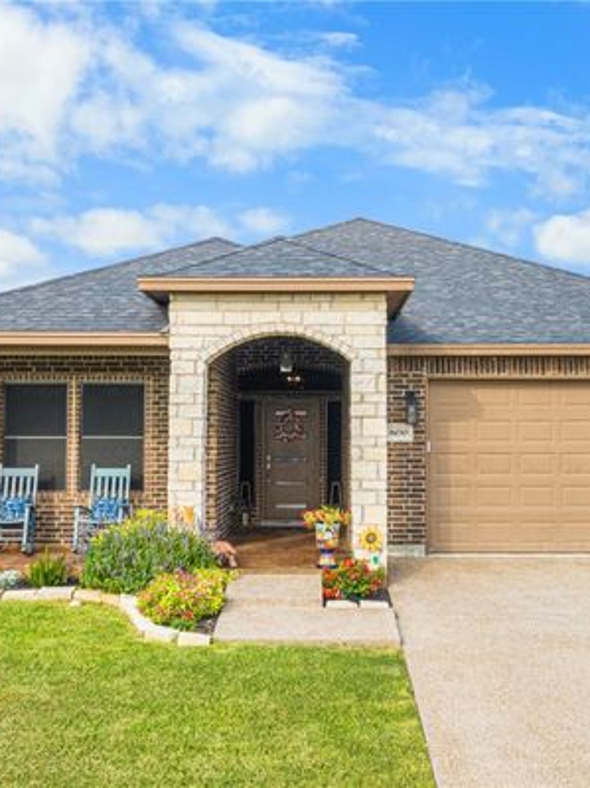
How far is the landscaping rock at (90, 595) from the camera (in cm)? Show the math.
Opposite edges: (73, 595), (104, 596)
True size ≈ 31.3 cm
Size in the image = √((104 − 73)² + (596 − 595)²) = 31 px
Focal length ≈ 690 px
Distance = focal length × true size ÷ size in the image = 690 × 31.3 ÷ 31 = 696.7 cm
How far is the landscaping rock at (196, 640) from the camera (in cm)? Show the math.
Opposite edges: (176, 638), (211, 640)
True size ≈ 29.0 cm
Size in the image = √((211 − 176)² + (640 − 638)²) = 35 px
Distance = focal length × true size ÷ size in the image = 690 × 29.0 ÷ 35 = 571.7 cm
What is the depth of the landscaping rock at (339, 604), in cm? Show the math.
Opposite edges: (324, 604), (358, 604)
True size ≈ 33.0 cm
Size in the image = 358 − 324 = 34 px
Distance = focal length × true size ÷ size in the image = 690 × 33.0 ÷ 34 = 669.7 cm
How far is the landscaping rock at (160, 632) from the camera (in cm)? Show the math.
Opposite edges: (141, 628), (176, 641)
True size ≈ 32.0 cm
Size in the image = √((176 − 141)² + (641 − 628)²) = 37 px
Distance = focal length × true size ÷ size in the image = 690 × 32.0 ÷ 37 = 596.8 cm
